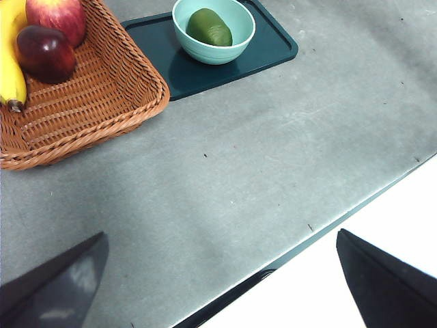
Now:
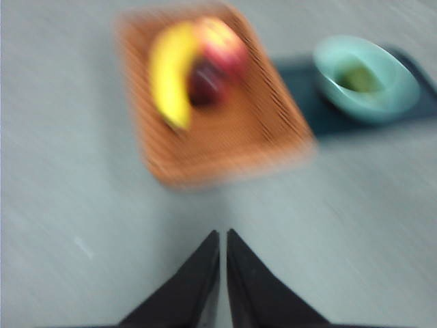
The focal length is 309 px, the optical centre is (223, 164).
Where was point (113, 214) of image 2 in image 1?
out of view
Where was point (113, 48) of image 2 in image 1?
out of view
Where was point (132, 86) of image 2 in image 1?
out of view
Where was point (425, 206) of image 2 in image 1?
[283, 136]
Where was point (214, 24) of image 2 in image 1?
out of view
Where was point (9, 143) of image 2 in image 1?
out of view
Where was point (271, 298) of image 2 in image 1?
on the gripper
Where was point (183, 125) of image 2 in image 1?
[23, 101]
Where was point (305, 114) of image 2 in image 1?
[165, 69]
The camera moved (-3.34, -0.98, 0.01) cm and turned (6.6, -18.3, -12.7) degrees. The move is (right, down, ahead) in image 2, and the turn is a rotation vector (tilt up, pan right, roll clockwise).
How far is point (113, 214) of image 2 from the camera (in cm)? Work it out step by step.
In image 1: out of view, so can't triangulate
Estimated depth ≈ 37.3 cm
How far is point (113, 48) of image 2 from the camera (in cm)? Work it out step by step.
In image 1: out of view, so can't triangulate
Estimated depth ≈ 55.7 cm
